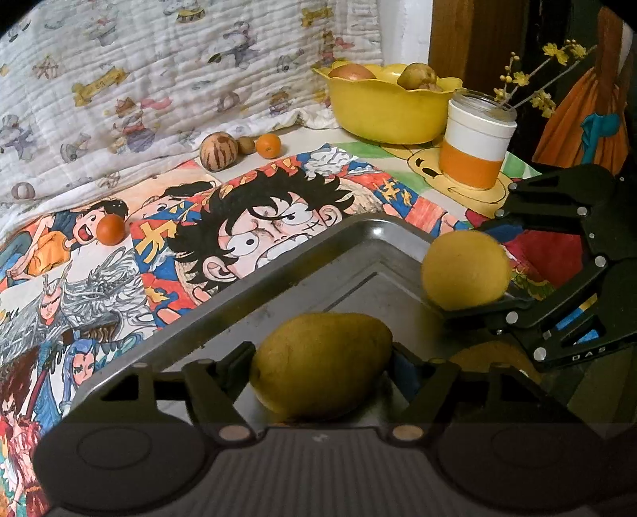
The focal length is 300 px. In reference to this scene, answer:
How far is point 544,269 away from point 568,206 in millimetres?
111

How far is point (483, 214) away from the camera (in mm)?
278

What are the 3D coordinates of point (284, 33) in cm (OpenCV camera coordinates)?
(-5.2, -33.4, 30.2)

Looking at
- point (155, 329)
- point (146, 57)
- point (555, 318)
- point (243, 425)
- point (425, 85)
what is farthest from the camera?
point (425, 85)

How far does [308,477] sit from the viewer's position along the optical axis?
0.045 m

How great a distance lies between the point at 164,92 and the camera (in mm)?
272

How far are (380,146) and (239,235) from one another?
0.820 feet

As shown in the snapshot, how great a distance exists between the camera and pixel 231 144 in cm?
32.7

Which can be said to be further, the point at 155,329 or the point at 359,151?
the point at 359,151

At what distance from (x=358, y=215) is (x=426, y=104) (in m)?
0.185

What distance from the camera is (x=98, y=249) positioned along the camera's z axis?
0.804 ft

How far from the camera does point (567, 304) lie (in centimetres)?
11.3

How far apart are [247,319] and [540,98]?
15.46 inches

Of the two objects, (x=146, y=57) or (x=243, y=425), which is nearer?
(x=243, y=425)

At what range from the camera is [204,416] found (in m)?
0.067

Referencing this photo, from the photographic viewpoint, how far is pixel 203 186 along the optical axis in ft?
1.037

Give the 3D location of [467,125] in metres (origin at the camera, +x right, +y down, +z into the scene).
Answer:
(0.155, -0.162, 0.258)

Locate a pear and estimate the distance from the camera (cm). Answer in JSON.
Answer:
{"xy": [322, 364], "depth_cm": 11.7}
